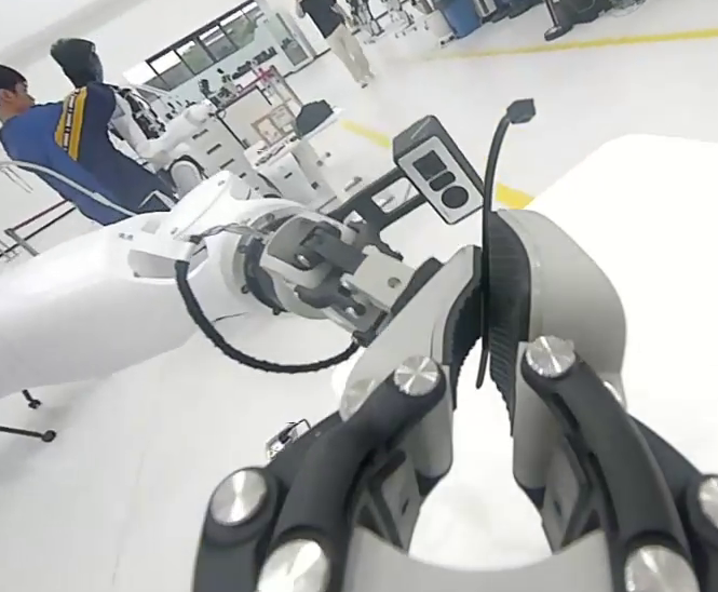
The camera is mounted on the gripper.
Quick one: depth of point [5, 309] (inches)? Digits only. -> 15.8
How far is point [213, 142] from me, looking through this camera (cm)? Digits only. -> 337.4
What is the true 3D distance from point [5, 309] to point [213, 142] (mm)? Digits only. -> 3218
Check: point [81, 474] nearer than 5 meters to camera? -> yep
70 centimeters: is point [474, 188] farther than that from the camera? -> nope
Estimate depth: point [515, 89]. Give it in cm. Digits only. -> 315.9
